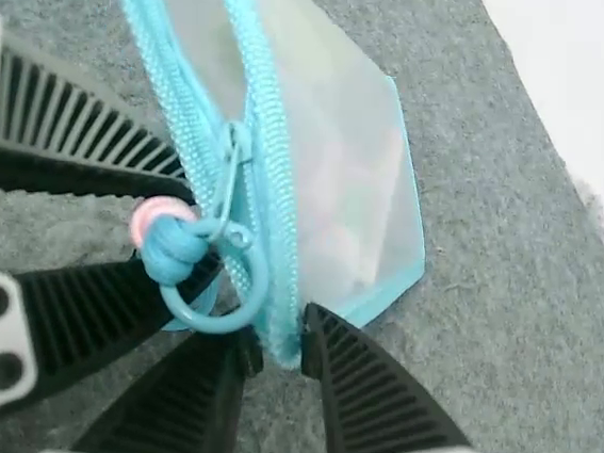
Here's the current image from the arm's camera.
Pixel column 482, row 89 and pixel column 46, row 345 differ in depth, and the closer of them is pixel column 46, row 345.
By my estimate, pixel column 245, row 200 is 11.2 centimeters from the camera.
For pixel column 51, row 33 versus pixel column 244, row 350, closer to the camera is pixel column 244, row 350.
The distance separating pixel column 281, row 349 and pixel column 51, row 33 is roughly 19.3 centimeters.
The camera sees pixel column 562, row 45 at a depth of 33.9 centimeters.
